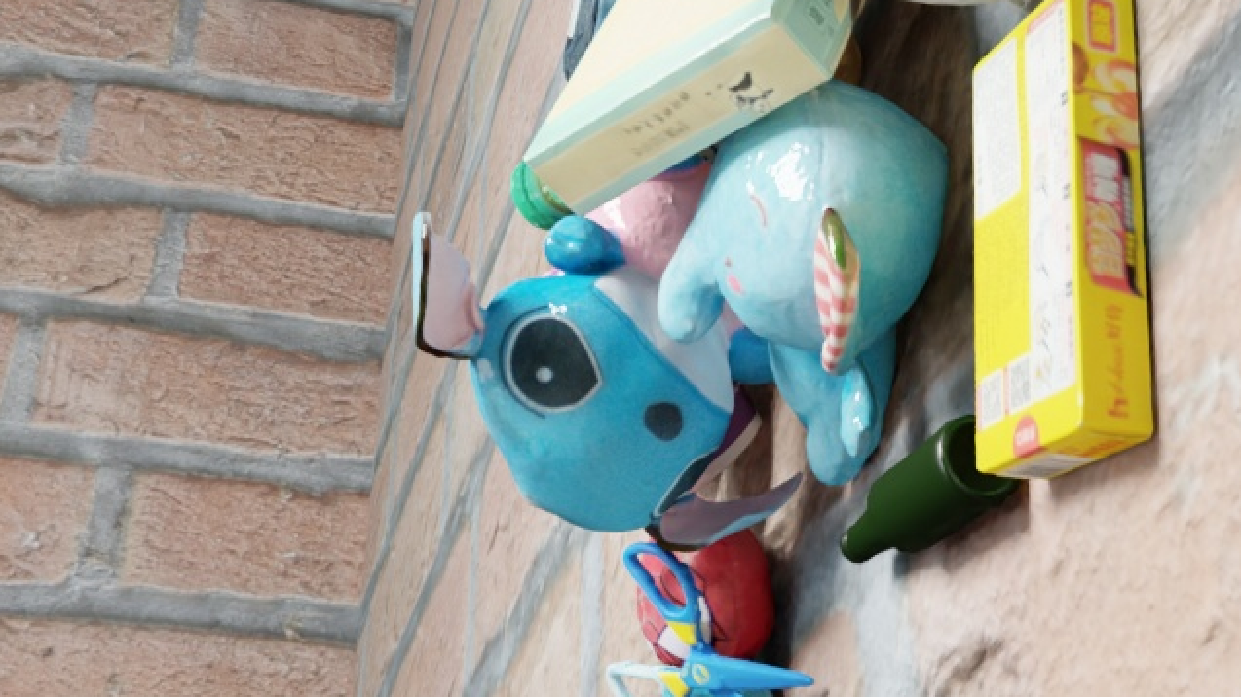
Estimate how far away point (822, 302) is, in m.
0.68
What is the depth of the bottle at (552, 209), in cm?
89.2
